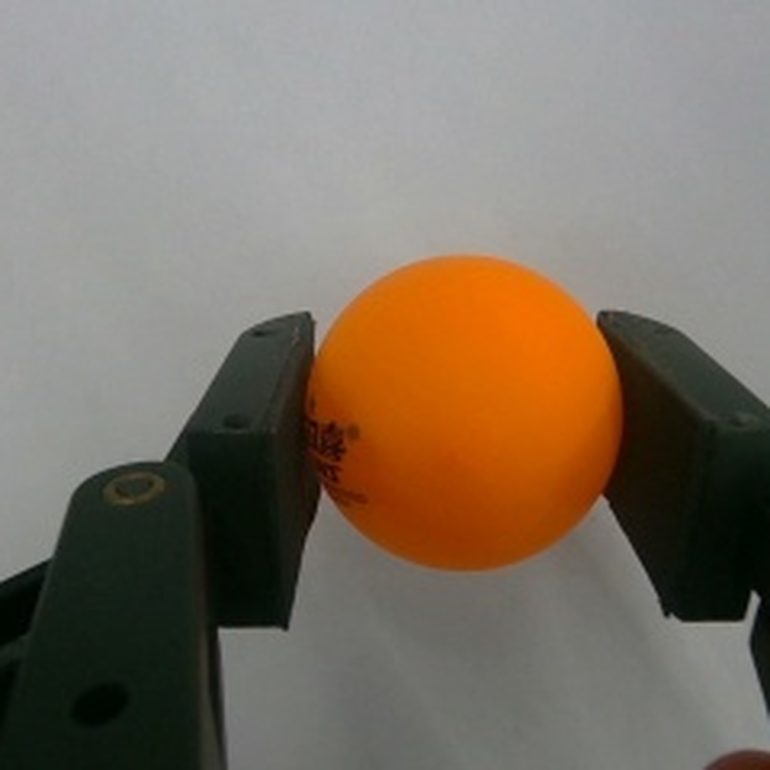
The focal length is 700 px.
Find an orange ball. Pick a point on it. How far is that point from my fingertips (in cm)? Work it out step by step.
Where the fingertips would meet: pixel (461, 425), depth ≈ 11.2 cm
Orange ball: pixel (466, 380), depth ≈ 8.4 cm
Ahead = object depth − fingertip depth = 8.4 − 11.2 = -2.8 cm
Right of the fingertips ≈ -0.2 cm
Down from the fingertips ≈ -0.7 cm
Total distance = √(ahead² + right² + down²) = √((-2.8)² + (-0.2)² + (-0.7)²) = 2.9 cm
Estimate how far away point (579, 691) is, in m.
0.134
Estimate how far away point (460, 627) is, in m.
0.137
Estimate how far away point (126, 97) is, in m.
0.153
